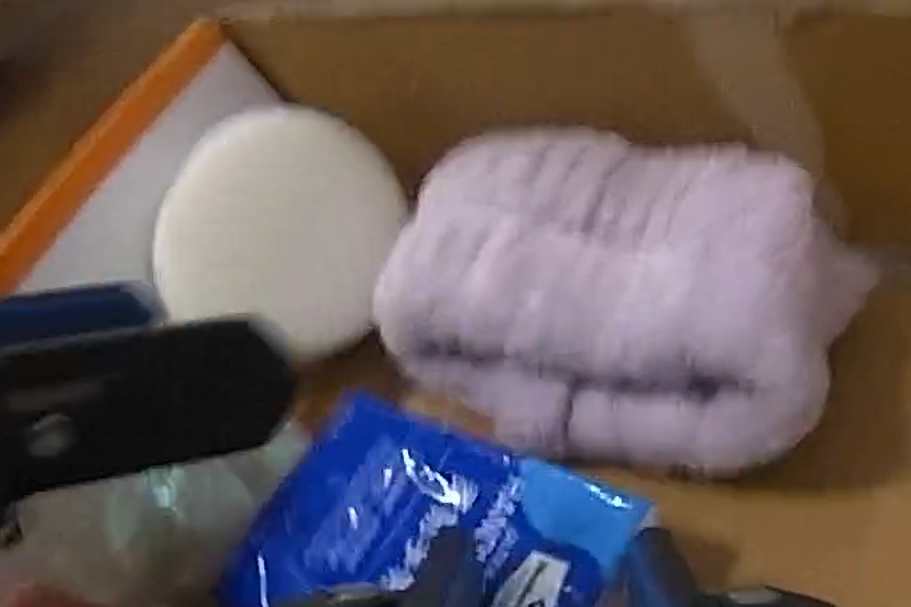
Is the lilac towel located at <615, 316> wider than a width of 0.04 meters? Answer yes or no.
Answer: Yes
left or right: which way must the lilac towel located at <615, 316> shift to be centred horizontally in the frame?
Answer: left
